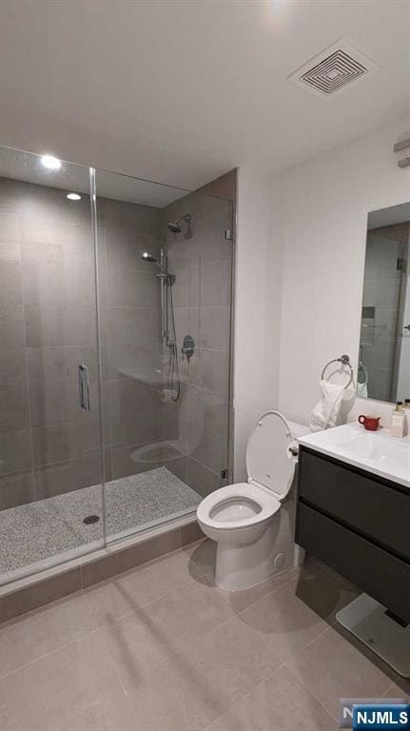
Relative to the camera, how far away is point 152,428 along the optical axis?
9.80 ft

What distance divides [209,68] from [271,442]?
186 centimetres

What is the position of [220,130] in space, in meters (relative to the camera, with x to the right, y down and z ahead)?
(0.08, -1.21, 1.82)

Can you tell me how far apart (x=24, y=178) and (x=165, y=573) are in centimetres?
265

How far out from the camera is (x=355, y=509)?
1463 millimetres

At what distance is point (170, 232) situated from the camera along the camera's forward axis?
2670 mm

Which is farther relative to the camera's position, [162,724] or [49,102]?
[49,102]

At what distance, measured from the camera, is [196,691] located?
1.42m

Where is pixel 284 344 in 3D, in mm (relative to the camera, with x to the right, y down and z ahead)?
(560, -150, 2469)

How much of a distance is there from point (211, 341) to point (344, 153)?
54.5 inches

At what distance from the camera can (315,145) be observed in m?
1.97

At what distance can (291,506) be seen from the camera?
203 centimetres

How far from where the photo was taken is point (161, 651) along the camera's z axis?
5.19 feet

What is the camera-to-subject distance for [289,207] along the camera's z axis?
234 cm

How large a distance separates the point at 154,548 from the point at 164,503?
450 millimetres

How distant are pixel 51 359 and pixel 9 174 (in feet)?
4.11

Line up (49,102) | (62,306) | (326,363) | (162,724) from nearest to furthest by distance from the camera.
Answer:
1. (162,724)
2. (49,102)
3. (326,363)
4. (62,306)

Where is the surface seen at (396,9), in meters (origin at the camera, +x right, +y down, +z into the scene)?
(0.61, -1.13, 1.12)

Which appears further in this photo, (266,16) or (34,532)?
(34,532)

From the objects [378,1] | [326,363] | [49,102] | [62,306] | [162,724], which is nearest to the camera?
[378,1]

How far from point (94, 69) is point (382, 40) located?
3.52 ft

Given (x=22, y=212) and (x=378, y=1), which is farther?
(x=22, y=212)

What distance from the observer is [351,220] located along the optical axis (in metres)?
1.97
